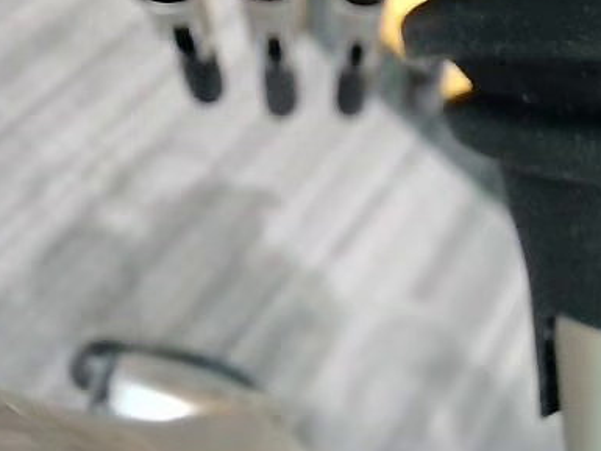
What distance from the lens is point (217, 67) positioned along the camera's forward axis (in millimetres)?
159

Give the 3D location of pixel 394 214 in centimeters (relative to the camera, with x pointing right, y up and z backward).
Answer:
(12.1, 1.5, -60.7)

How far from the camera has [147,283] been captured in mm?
517

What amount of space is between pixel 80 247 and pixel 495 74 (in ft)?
1.682

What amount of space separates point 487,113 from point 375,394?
53.1cm

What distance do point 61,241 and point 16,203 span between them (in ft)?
0.203

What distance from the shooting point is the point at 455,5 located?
0.214ft

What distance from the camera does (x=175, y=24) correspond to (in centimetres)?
13.1

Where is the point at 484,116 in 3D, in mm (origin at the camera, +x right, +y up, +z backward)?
(29, 17, -75)

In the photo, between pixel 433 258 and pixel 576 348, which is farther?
pixel 433 258

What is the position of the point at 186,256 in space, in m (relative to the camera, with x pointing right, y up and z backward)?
(-0.128, -0.035, -0.533)

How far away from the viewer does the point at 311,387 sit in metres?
0.540

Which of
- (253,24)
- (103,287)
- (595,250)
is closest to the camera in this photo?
(595,250)

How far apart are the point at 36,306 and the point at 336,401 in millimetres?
337

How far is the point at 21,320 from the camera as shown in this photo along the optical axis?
48.0 centimetres

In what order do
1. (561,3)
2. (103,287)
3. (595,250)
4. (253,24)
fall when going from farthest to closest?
1. (103,287)
2. (253,24)
3. (595,250)
4. (561,3)

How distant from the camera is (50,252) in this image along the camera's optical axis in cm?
49.9

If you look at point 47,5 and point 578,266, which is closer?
point 578,266

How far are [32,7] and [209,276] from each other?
381mm

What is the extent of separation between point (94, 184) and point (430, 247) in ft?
1.352

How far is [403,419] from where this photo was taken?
56.1cm

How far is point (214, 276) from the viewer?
53.7 centimetres

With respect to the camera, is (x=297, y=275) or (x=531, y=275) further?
(x=297, y=275)
